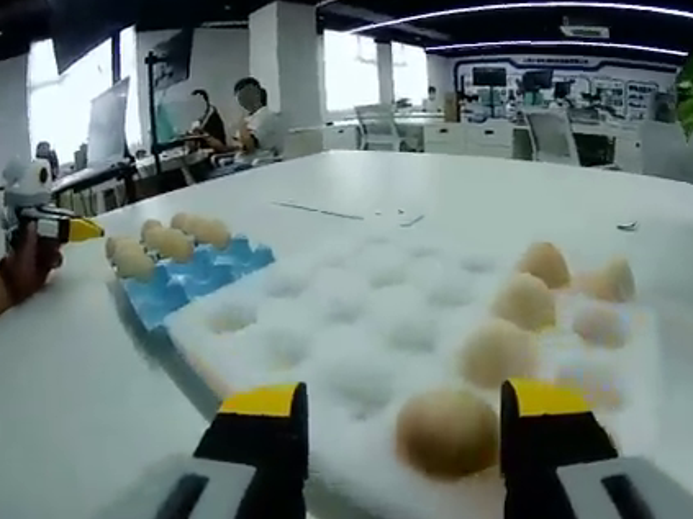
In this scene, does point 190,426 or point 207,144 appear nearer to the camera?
point 190,426

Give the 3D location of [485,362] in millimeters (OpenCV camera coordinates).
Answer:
(61, 48, 143)

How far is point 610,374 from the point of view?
5.01 inches

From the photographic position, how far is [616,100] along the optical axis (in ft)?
11.893

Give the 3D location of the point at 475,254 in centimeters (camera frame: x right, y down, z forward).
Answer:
(10.7, -0.3, 27.2)

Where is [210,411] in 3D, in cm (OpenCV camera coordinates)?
(-8.5, 9.2, 18.3)

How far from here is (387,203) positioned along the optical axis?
0.543m

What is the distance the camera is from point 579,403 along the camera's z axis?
76mm

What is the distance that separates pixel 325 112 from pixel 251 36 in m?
1.636

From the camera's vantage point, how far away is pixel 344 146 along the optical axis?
337.5 centimetres

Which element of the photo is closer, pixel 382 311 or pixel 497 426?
pixel 497 426

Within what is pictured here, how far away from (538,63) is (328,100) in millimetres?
3527

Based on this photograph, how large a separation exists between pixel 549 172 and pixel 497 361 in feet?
2.313

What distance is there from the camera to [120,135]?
77.3cm

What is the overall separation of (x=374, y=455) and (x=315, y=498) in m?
0.042

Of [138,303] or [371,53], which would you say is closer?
[138,303]

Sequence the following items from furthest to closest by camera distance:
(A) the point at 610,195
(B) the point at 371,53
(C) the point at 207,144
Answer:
(B) the point at 371,53 → (C) the point at 207,144 → (A) the point at 610,195

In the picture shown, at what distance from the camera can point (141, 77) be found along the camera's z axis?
353.9 cm

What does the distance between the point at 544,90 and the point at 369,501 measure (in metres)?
5.791

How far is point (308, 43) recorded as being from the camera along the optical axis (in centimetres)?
395.1

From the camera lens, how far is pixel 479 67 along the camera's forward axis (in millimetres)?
4868

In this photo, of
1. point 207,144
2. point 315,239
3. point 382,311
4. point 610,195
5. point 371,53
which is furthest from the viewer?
point 371,53

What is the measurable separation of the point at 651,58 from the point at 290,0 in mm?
5541
